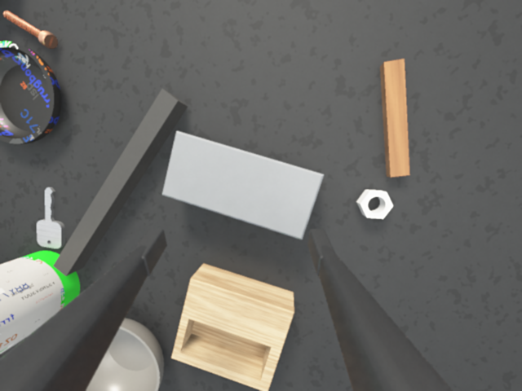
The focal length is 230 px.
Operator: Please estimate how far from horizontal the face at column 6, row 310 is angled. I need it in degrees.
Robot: 90
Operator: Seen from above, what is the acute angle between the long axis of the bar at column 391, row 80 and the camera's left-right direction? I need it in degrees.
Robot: 83
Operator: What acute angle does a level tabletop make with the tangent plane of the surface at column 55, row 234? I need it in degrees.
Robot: 0
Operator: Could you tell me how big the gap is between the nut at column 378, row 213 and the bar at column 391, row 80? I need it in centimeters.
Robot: 1.1
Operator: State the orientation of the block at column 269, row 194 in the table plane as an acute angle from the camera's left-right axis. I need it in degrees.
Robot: 17
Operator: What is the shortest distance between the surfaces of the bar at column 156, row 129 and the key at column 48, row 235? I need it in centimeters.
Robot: 1.2
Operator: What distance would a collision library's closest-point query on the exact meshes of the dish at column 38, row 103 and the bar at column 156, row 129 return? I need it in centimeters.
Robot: 6.5
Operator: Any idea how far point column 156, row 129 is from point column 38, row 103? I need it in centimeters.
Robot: 11.7
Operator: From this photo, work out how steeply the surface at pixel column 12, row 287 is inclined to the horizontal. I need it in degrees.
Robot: 90
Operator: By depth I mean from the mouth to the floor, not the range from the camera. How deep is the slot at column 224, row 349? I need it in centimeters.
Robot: 2.1
